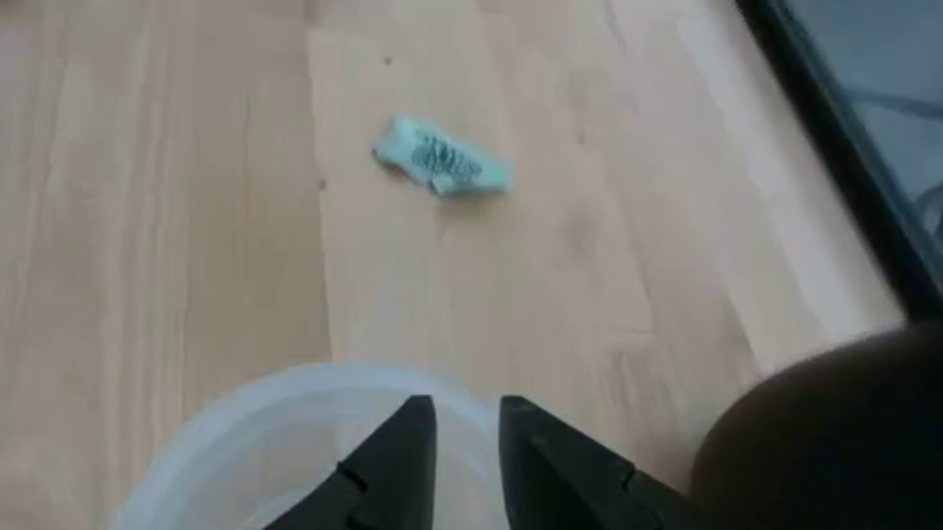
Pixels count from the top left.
<question>How far ahead of your fingertips is the dark green mug near (855, 440), counting only the way the gripper faces?
(1) 0.5 inches
(2) 1.1 inches</question>
<answer>(2) 1.1 inches</answer>
<question>is the dark green mug near (855, 440) left of the jaws
(1) Yes
(2) No</question>
<answer>(2) No</answer>
